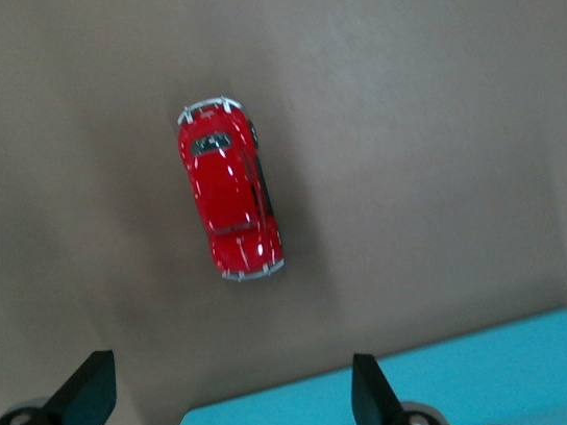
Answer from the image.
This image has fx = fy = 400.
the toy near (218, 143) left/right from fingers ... Left 14 mm
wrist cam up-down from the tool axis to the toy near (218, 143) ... Up 93 mm
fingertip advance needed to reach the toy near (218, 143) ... 75 mm
